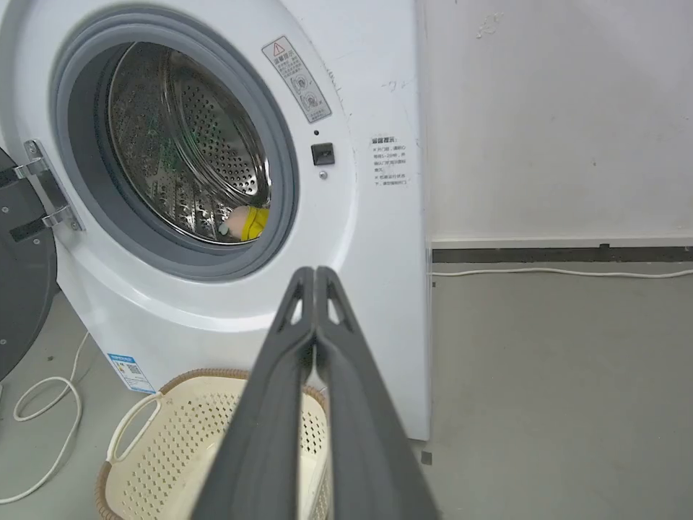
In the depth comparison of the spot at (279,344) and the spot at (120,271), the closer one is the spot at (279,344).
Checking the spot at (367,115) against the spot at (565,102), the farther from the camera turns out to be the spot at (565,102).
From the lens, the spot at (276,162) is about thirty-seven centimetres away.
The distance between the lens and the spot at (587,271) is eighty-nine centimetres.
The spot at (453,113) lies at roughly eighty-one centimetres from the camera.
